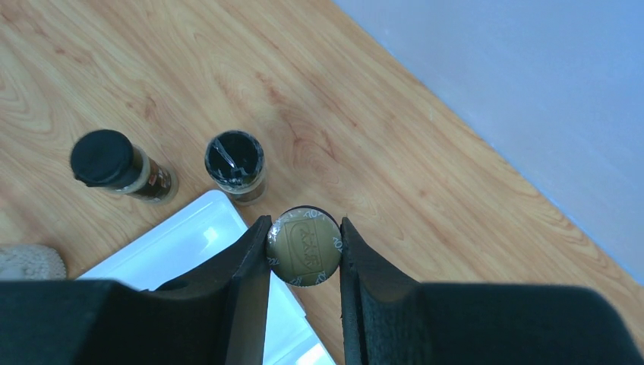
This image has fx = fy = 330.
[request] Judging by the image, how wide do you think the matte black knobbed lid at (101, 160) is, in inches?
[reply] around 1.6 inches
[request] How far are the glossy white divided plastic tray at (204, 228) and the matte black knobbed lid at (101, 160) from each other, in inches?
[reply] around 4.7 inches
[request] between the matte black knobbed lid at (101, 160) and the embossed olive-brown cap which is further from camera
[reply] the matte black knobbed lid
[request] Please tell me the depth of the glossy white divided plastic tray as seen from the camera. (in inches)
[reply] around 12.4 inches
